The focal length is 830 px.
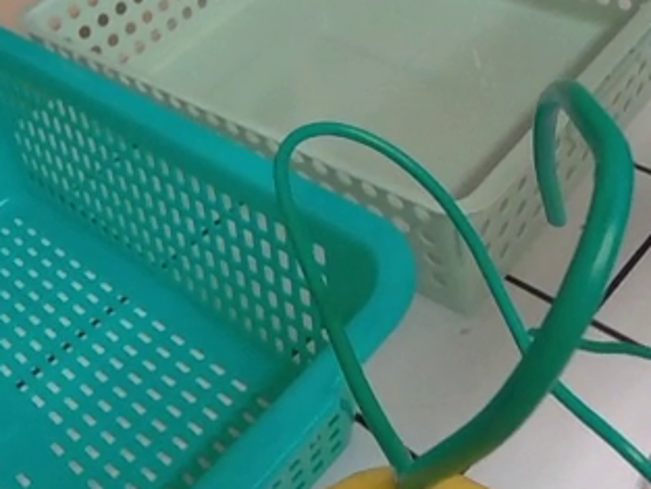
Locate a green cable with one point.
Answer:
(587, 248)

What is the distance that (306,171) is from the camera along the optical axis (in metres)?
0.370

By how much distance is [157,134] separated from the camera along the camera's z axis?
0.356 metres

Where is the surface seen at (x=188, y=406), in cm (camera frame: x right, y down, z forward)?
(-6.1, 7.3, 38.1)

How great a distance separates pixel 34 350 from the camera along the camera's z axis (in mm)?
424

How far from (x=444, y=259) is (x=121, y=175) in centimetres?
16.1

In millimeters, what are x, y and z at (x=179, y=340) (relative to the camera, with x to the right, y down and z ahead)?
(-70, 46, 410)

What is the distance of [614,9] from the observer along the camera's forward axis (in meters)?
0.492

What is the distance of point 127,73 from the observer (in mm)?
436

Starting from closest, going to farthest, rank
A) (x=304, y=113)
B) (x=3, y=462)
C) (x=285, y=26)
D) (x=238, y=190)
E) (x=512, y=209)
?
1. (x=238, y=190)
2. (x=512, y=209)
3. (x=3, y=462)
4. (x=304, y=113)
5. (x=285, y=26)

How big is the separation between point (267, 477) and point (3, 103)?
313 mm

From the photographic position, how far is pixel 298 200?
30.5 centimetres

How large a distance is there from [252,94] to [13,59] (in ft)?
0.506

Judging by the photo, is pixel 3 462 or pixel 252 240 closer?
pixel 252 240

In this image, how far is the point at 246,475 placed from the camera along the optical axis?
0.770 feet

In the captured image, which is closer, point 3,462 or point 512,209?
point 512,209

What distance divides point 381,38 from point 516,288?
0.757 ft

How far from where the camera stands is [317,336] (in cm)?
34.1
